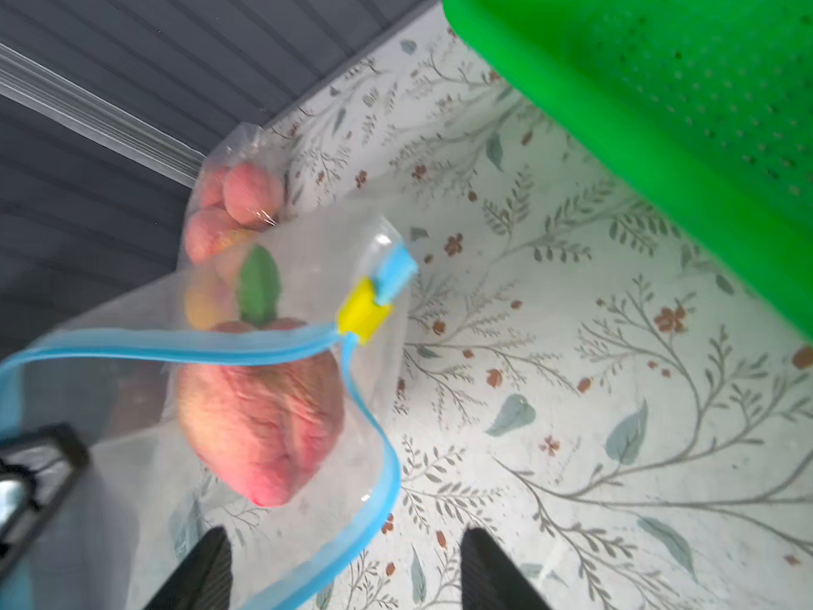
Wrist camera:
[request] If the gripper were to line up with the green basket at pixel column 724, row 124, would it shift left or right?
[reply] To center on the green basket at pixel column 724, row 124, the arm must translate right.
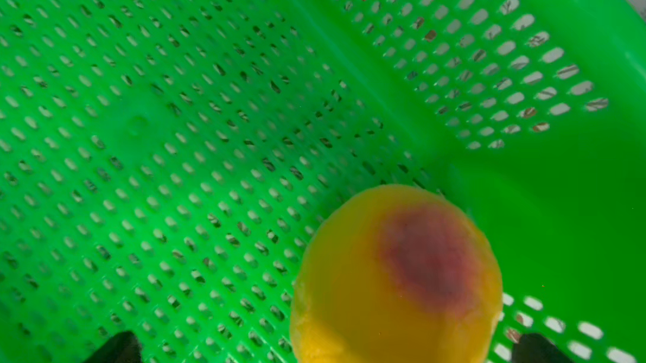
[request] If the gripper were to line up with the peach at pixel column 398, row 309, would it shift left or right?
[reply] To center on the peach at pixel column 398, row 309, the arm must translate right.
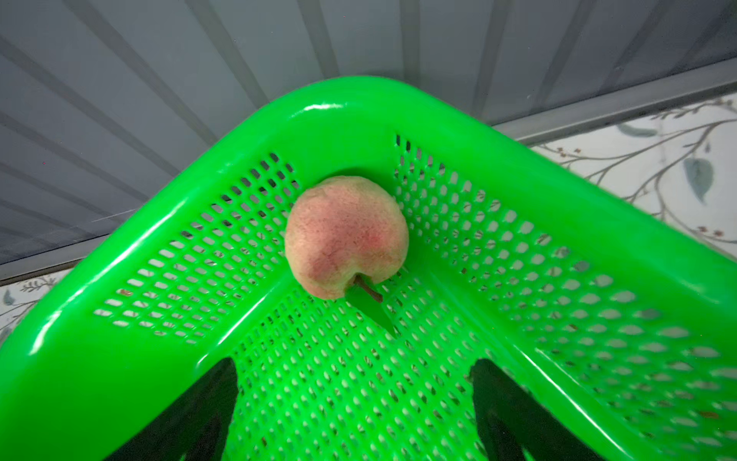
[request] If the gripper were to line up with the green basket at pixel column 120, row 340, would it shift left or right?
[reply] To center on the green basket at pixel column 120, row 340, the arm must translate left.
